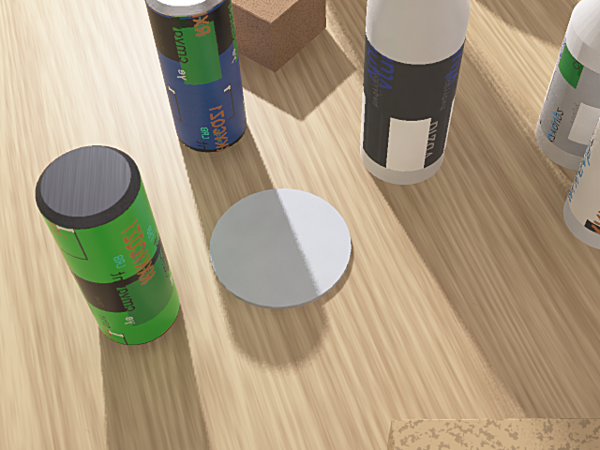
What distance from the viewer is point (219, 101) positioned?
1.744 ft

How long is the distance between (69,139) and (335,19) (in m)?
0.239

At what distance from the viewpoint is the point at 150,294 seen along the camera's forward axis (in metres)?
0.448

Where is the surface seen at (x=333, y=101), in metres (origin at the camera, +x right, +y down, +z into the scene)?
(0.026, -0.095, 0.601)

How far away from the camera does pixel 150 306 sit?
0.455m

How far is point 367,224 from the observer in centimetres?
53.4

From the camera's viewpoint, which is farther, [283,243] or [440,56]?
[283,243]

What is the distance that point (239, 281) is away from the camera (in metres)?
0.506

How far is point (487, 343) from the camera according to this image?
480mm

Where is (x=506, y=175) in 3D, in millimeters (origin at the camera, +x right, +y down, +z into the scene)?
(146, -35, 554)

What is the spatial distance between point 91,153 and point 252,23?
237 millimetres

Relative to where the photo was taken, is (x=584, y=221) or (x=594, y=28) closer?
(x=594, y=28)

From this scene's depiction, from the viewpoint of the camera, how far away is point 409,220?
53.5cm

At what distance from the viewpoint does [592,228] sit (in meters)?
0.505

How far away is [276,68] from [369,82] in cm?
14.3

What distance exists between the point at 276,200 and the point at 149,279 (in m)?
0.134

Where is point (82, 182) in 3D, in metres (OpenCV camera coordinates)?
(-0.108, -0.021, 0.391)

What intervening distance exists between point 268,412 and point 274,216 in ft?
0.455

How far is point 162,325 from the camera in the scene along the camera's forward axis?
18.86 inches

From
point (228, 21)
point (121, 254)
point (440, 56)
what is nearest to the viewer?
point (121, 254)

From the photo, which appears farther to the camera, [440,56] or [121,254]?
[440,56]

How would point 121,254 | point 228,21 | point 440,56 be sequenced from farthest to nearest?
point 228,21
point 440,56
point 121,254

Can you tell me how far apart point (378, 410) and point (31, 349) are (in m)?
0.217
